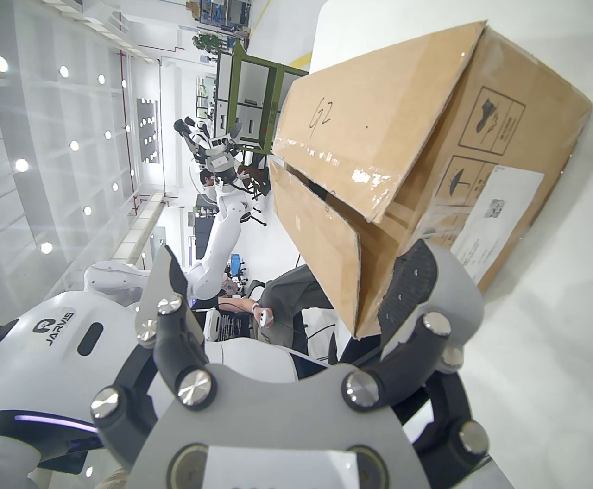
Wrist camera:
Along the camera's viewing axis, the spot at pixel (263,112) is 169.1 centimetres out.
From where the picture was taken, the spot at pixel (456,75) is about 11.2 centimetres away.
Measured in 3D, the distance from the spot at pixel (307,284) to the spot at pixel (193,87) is 648.8 centimetres.
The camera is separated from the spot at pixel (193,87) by 542.9 centimetres.
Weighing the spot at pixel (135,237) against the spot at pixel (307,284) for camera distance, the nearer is the spot at pixel (307,284).
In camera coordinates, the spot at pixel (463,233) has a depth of 17.7 centimetres.
